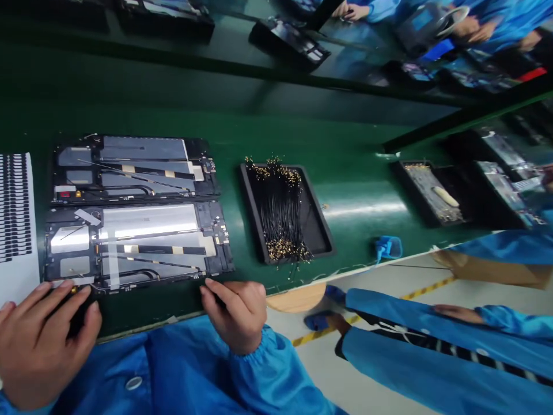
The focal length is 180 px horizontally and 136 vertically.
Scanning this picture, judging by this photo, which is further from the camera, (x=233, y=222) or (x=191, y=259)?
(x=233, y=222)

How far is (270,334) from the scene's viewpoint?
0.29 m

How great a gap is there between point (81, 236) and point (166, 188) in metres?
0.14

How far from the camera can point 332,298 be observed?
1.43 m

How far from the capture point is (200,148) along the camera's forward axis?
0.991 feet

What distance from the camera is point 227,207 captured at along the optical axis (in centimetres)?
32.7

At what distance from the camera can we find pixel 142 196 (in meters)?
0.21

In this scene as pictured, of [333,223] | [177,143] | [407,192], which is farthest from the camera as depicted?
[407,192]

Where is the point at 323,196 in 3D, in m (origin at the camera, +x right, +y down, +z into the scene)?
(0.094, -0.034, 0.493)

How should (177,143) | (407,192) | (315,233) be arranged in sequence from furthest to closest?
1. (407,192)
2. (315,233)
3. (177,143)

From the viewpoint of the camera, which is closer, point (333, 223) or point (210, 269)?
point (210, 269)

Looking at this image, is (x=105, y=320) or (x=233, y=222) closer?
(x=105, y=320)

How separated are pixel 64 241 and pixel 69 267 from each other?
43 mm

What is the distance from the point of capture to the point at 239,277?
11.66 inches

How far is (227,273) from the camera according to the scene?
0.867 feet

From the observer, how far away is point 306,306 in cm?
73.2

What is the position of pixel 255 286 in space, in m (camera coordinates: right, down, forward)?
(-0.029, 0.144, 0.257)

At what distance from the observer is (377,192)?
2.058 feet

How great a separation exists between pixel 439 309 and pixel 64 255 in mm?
1318

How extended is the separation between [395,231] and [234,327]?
48.9cm

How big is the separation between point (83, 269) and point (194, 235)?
0.505ft

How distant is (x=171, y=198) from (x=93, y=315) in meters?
0.22

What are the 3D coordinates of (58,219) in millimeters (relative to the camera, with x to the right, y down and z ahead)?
(-260, 19, 141)
